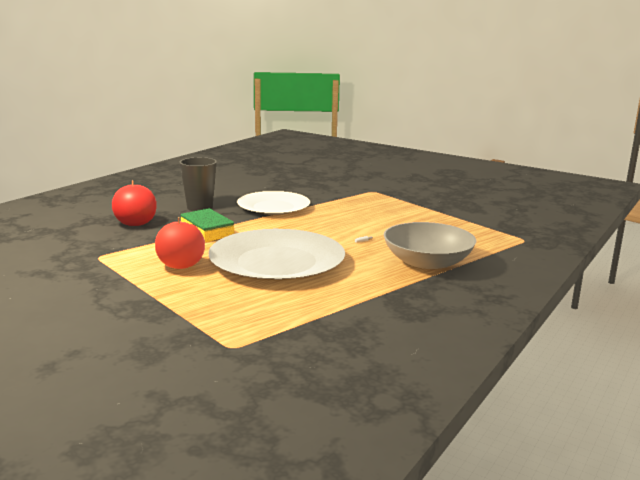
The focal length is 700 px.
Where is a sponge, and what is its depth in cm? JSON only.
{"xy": [210, 224], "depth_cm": 124.0}
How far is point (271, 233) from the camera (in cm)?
124.0
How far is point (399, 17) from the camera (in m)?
3.612
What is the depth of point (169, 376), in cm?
81.8
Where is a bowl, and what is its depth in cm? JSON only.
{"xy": [429, 242], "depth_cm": 121.9}
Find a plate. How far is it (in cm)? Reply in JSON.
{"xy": [273, 202], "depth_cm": 145.3}
